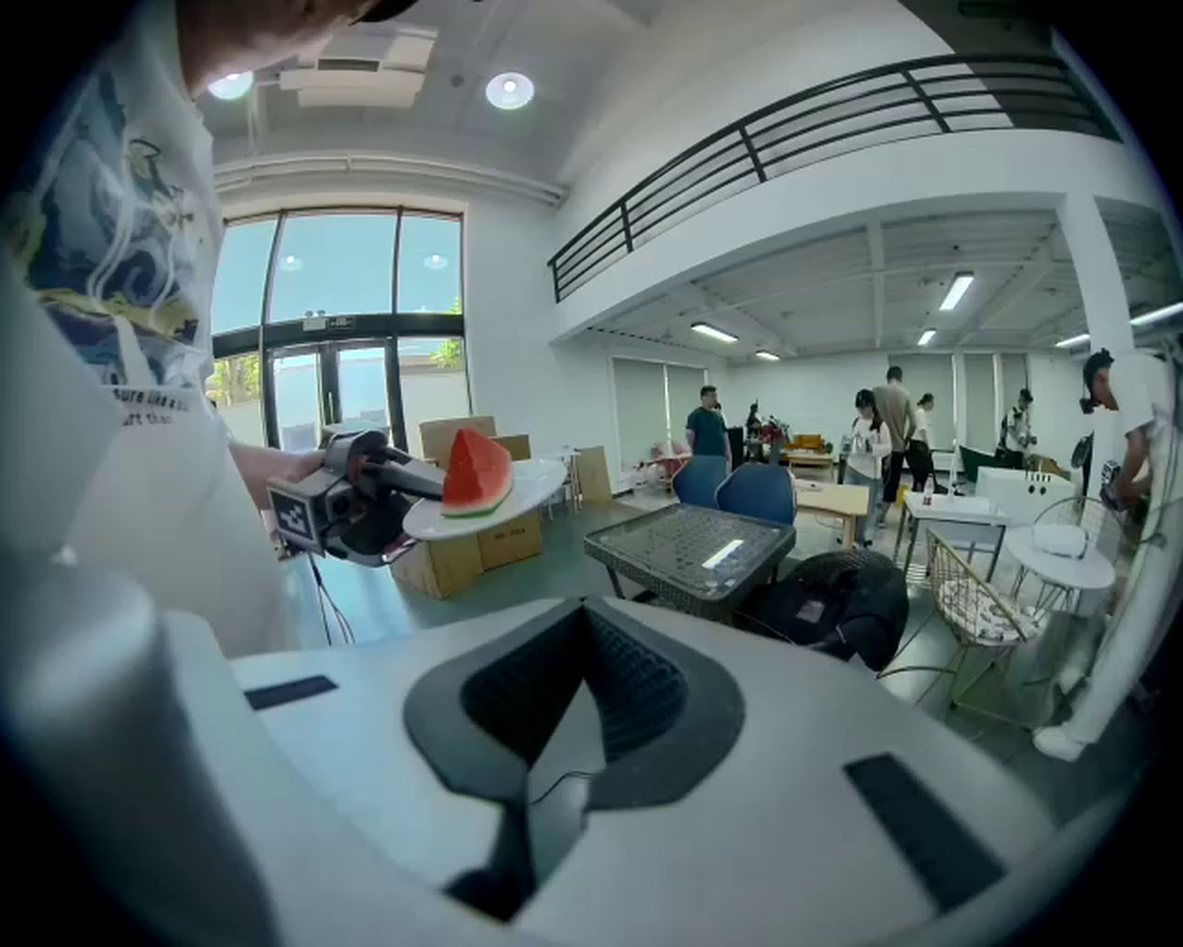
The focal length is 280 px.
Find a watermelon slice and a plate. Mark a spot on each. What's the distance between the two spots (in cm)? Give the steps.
Watermelon slice: pixel (479, 474), depth: about 22.1 cm
Plate: pixel (527, 492), depth: about 23.1 cm
Gap in the image plane: about 4.2 cm
Depth gap = 23.1 - 22.1 = 1.0 cm
Total distance = sqrt(gap in the image plane^2 + depth gap^2) = sqrt(4.2^2 + 1.0^2) = 4.3 cm
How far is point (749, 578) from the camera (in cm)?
68.8
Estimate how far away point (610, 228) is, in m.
2.693
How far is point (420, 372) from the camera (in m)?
3.146
